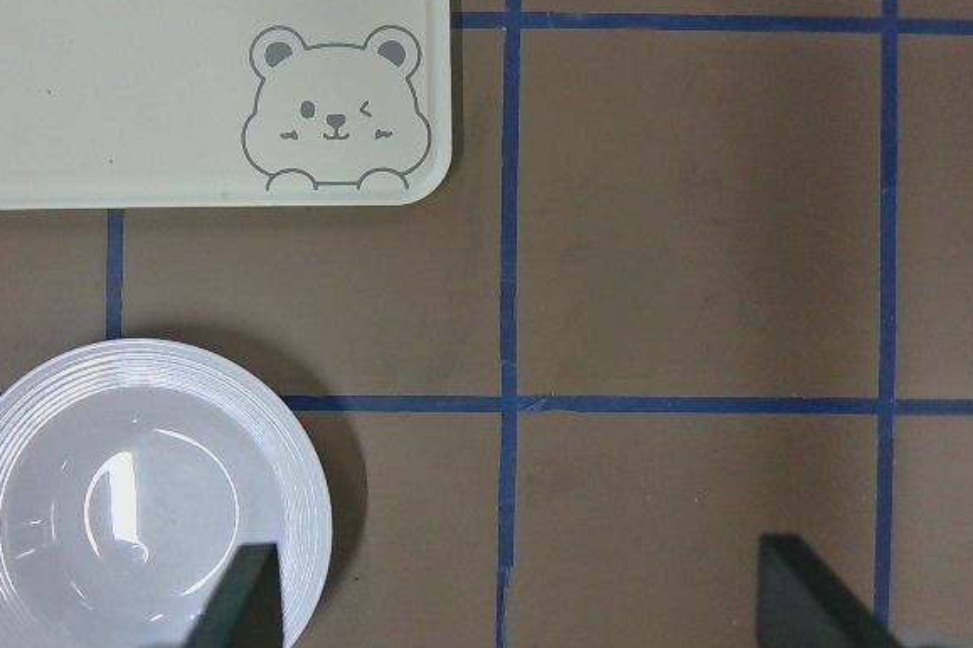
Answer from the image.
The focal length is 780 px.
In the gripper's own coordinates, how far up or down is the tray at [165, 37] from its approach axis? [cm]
Up 16.7 cm.
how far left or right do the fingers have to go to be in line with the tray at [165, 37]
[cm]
Left 19.2 cm.
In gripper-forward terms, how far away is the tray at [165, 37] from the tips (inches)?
About 13.5 in.
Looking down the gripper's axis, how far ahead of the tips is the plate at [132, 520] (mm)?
About 310 mm.
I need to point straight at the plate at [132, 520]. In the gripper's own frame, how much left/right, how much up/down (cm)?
Left 21.3 cm, down 13.0 cm.
